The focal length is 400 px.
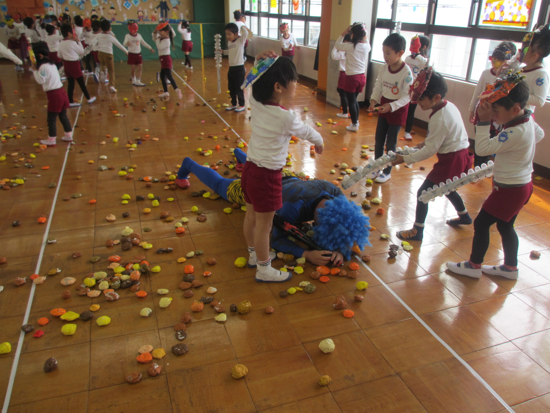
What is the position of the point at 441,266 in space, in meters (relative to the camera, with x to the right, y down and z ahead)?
(1.15, 0.41, 2.76)

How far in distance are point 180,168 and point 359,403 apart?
8.93 feet

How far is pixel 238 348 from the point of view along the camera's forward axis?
206 centimetres

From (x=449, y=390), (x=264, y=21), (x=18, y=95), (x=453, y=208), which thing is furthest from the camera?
(x=264, y=21)

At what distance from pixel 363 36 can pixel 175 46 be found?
9216 mm

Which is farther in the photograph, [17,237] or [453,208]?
[453,208]

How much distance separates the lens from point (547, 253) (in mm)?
2895

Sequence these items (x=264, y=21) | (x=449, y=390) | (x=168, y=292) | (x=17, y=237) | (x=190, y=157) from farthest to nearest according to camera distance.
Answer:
1. (x=264, y=21)
2. (x=190, y=157)
3. (x=17, y=237)
4. (x=168, y=292)
5. (x=449, y=390)

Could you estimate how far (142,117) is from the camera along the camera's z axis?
6.26 metres

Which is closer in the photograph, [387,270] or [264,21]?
[387,270]

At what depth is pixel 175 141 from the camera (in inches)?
203

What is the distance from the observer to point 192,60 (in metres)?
13.0

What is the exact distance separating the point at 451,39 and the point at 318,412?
18.6ft

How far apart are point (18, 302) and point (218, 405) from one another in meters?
1.42

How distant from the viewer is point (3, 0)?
486 inches

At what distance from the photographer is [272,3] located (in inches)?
449

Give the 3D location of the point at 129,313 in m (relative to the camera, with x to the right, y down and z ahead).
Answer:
(-0.83, 0.61, 2.28)

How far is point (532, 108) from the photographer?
3744 mm

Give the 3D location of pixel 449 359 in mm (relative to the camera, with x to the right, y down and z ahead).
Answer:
(876, 769, 2008)

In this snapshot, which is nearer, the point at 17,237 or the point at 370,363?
the point at 370,363

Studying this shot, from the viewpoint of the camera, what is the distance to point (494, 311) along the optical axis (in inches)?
91.8

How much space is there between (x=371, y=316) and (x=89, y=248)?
200 centimetres

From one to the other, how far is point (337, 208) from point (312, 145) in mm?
2428
